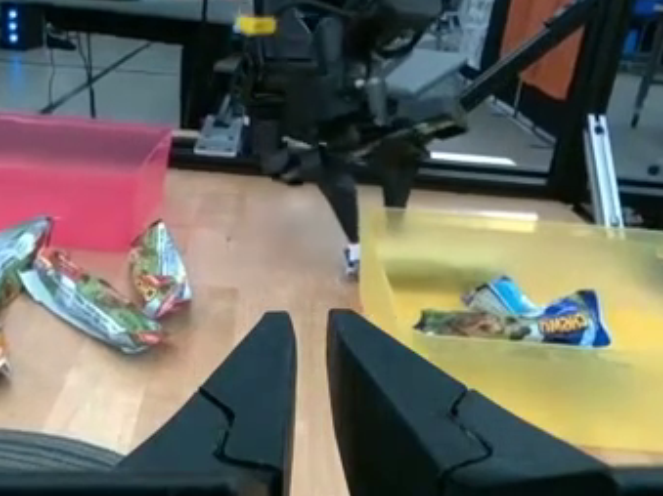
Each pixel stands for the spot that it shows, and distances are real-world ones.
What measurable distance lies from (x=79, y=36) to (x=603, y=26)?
111.3cm

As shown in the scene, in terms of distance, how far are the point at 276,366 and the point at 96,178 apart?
455mm

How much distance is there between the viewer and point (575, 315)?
0.457 meters

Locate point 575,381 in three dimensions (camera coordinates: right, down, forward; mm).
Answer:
(132, 73, 370)

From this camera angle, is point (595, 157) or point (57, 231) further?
point (595, 157)

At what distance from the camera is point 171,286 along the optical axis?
17.26 inches

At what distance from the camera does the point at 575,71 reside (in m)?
0.781

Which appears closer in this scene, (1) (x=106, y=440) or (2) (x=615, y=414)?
(1) (x=106, y=440)

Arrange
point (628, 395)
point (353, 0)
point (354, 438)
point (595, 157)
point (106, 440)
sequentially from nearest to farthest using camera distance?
point (354, 438), point (106, 440), point (628, 395), point (353, 0), point (595, 157)

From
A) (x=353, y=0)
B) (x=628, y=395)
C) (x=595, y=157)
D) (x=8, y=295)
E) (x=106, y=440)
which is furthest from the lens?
(x=595, y=157)

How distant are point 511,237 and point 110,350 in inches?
12.75

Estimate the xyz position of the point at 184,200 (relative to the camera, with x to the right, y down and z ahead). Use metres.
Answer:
(-0.158, -0.051, 0.663)

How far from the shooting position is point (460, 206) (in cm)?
74.4

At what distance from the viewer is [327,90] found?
504 mm

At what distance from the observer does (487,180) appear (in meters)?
0.790

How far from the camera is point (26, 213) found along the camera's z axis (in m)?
0.503

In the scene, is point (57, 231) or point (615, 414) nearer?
point (615, 414)

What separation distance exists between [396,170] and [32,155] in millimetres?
401

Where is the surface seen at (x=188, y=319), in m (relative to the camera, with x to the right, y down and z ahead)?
(-0.103, 0.051, 0.447)

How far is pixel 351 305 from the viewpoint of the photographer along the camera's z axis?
19.77 inches

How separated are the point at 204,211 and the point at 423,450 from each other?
0.594 metres

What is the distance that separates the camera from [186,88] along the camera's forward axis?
1.169 metres

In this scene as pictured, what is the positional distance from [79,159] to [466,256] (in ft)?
1.366
